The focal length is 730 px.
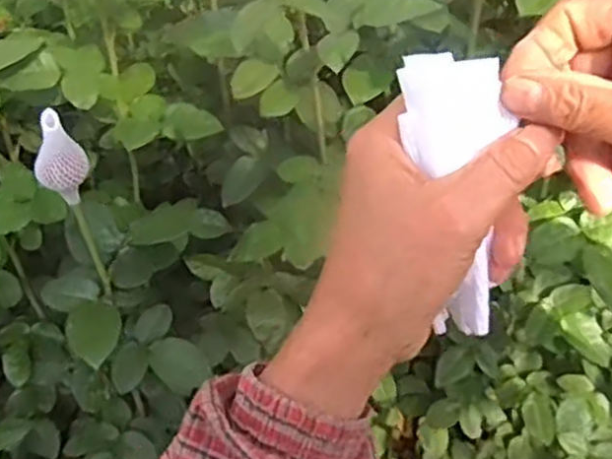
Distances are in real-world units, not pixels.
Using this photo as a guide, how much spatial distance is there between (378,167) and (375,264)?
0.04 metres

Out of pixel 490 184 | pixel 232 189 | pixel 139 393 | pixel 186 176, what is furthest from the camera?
pixel 186 176

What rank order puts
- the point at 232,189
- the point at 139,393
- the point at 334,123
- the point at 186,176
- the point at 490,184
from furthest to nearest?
the point at 186,176 → the point at 139,393 → the point at 232,189 → the point at 334,123 → the point at 490,184

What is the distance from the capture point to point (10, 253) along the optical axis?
2.200 feet

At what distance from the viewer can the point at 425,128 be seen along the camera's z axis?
0.32 meters

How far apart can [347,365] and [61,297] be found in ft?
1.23

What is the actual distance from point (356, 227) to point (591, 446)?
66.1 cm

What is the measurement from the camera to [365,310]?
0.994 feet

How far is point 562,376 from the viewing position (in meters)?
0.78

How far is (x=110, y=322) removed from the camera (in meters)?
0.59

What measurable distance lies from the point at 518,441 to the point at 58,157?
0.66 meters

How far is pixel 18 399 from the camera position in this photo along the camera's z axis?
2.588 ft

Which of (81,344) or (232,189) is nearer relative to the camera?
(81,344)

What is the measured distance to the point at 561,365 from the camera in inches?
32.42

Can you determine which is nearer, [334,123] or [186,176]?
[334,123]

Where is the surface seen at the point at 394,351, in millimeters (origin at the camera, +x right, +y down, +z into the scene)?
(35, 48, 310)

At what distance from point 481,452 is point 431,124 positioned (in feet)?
2.67

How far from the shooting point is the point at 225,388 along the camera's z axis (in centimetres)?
33.3

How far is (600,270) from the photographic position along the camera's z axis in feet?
1.76

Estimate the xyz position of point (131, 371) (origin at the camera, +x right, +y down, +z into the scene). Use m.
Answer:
(-0.162, 0.128, 0.676)

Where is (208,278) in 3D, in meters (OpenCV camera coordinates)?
(-0.092, 0.043, 0.674)

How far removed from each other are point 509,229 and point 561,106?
5.7cm
